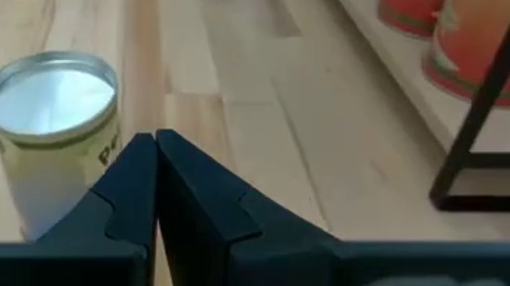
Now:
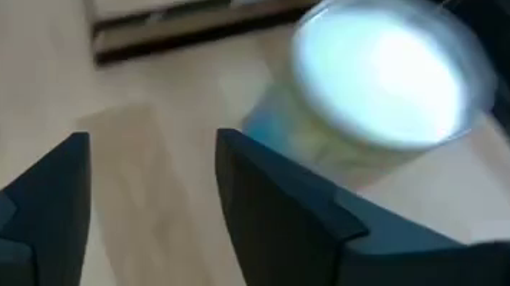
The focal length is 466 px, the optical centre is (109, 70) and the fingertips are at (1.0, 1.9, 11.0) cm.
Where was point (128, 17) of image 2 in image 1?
[502, 157]
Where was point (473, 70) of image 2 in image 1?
out of view
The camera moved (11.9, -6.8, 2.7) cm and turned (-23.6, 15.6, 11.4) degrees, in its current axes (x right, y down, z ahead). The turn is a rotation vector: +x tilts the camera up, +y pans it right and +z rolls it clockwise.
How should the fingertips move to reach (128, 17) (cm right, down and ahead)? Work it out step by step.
In image 1: (502, 157)
Lens distortion: small
Corrected for the turn = (502, 157) rotated by (23.6, -15.6, -11.4) degrees = (322, -95)
Shift in x = 322 - 128 = 194 px
Pixels from centre = 322 - 109 = 213 px
Depth = (focal length × move right - pixels from centre × move ahead) / shift = (466 × 11.9 - 213 × 2.7) / 194 = (5545.4 - 575.1) / 194 = 4970.3 / 194 = 25.6 cm
Right of the camera = (x - centre x) × depth / focal length = (128 - 109) × 25.6 / 466 = 1.0 cm
Down from the camera = (y - centre y) × depth / focal length = (17 - 70) × 25.6 / 466 = -2.9 cm
From the fingertips = (right, down, depth) - fingertips = (1.0, -2.9, 25.6) - (1.0, 1.9, 11.0) = (0.0, -4.8, 14.6) cm
Between the fingers? no
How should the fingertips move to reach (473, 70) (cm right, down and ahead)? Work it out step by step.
In image 1: out of view, so can't triangulate
Depth by eye ≈ 17.0 cm
Right of the camera ≈ 13.5 cm
Down from the camera ≈ 0.0 cm
From the fingertips = (right, down, depth) - fingertips = (13.5, 0.0, 17.0) - (1.0, 1.9, 11.0) = (12.5, -1.9, 6.0) cm
Between the fingers? no
